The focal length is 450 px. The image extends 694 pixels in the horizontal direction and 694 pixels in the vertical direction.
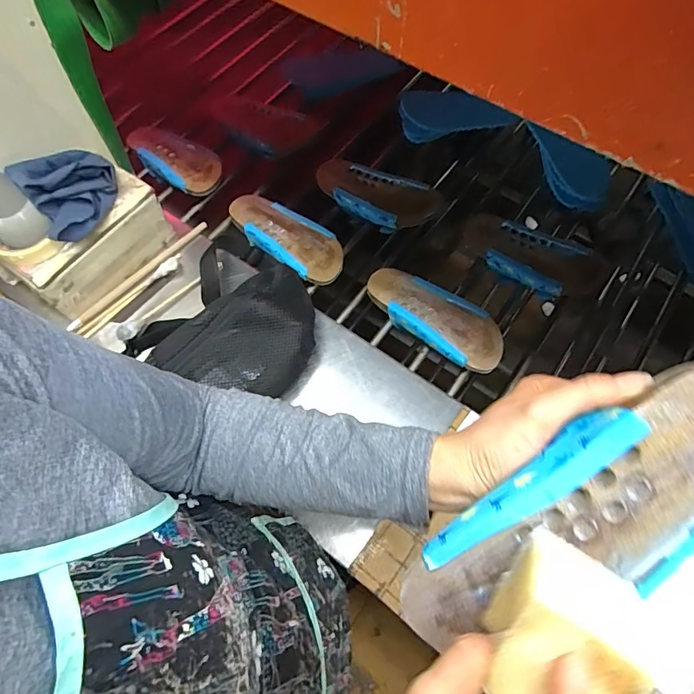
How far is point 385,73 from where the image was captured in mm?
891

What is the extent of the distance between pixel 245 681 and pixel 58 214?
0.543m

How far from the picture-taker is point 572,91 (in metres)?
0.240

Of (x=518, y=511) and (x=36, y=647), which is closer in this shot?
(x=36, y=647)

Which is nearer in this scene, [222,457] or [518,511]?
[518,511]

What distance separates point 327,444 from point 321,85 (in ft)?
2.747

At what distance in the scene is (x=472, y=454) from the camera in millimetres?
256

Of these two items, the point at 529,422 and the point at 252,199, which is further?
the point at 252,199

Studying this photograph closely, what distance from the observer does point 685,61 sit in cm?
20.3

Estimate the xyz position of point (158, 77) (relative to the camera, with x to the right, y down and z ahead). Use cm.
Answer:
(-38.1, -54.5, 91.9)

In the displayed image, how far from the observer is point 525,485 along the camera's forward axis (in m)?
0.236

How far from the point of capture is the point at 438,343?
2.043 feet

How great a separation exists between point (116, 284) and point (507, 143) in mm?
990

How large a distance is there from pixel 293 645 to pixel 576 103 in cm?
36.4

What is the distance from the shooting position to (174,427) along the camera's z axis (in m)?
0.289

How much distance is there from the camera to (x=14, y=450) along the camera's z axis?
0.559 feet

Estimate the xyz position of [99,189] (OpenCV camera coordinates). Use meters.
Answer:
(-0.316, -0.201, 0.581)

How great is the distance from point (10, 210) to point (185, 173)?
288mm

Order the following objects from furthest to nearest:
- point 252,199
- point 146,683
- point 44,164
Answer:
point 252,199
point 44,164
point 146,683

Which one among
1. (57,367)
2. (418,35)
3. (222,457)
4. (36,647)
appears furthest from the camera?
(222,457)

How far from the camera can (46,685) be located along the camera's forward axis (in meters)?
0.157

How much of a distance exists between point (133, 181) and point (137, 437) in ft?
1.600

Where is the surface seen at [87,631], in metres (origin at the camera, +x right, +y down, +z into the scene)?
(-0.093, 0.102, 0.163)
